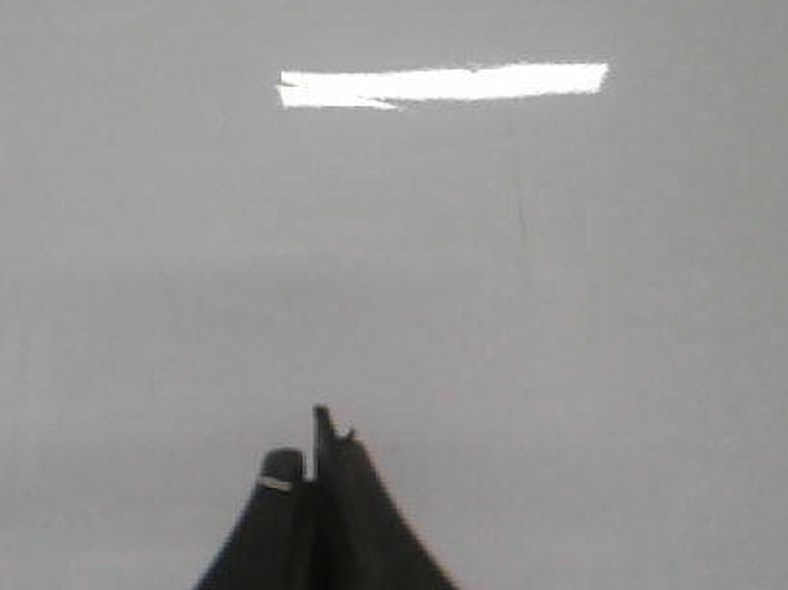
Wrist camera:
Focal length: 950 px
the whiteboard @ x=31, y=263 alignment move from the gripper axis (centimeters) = left by 11 and down by 5
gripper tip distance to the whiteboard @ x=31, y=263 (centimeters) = 26
